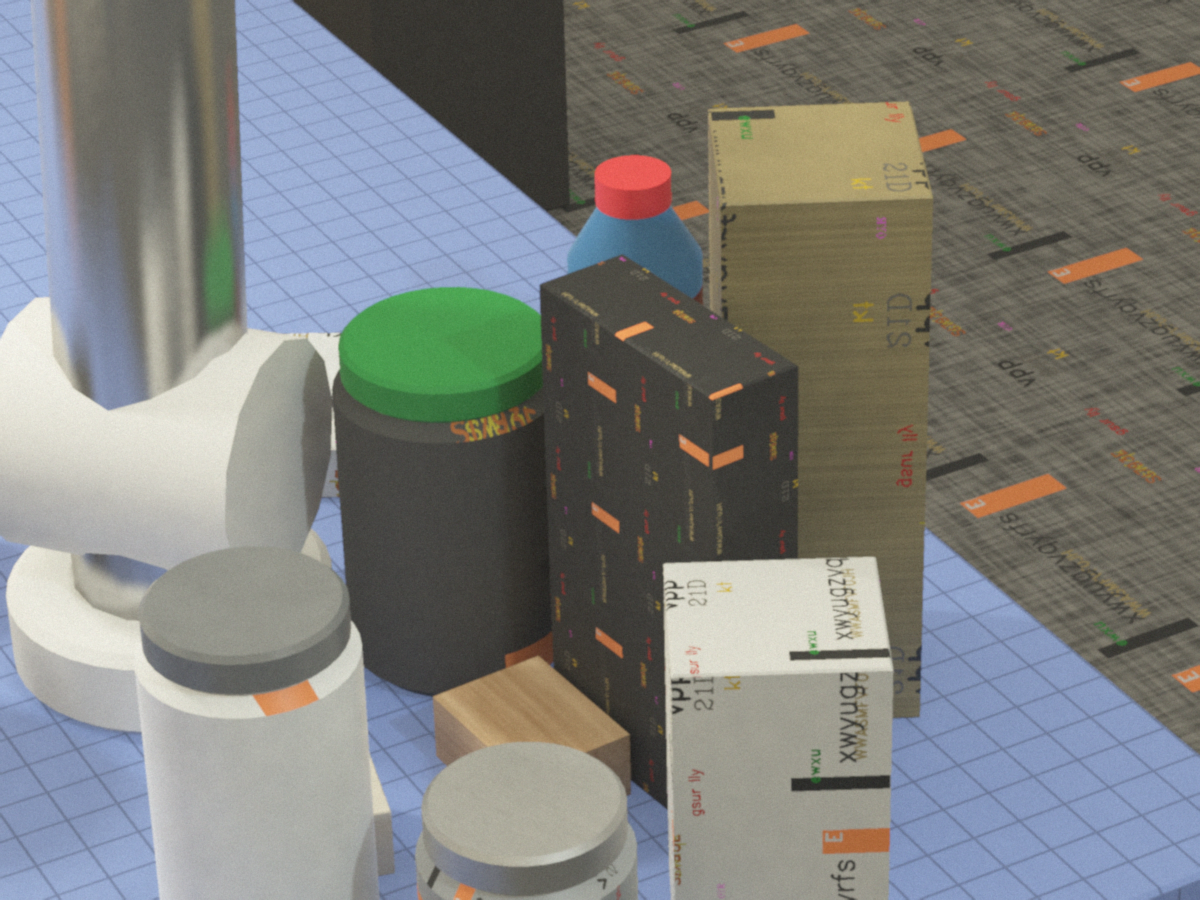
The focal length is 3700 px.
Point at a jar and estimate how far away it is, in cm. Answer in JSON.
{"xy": [526, 828], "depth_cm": 114.2}
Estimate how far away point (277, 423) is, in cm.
133.0
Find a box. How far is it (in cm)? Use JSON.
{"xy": [652, 476], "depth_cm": 123.8}
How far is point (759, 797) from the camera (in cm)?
118.2
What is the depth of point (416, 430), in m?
1.306
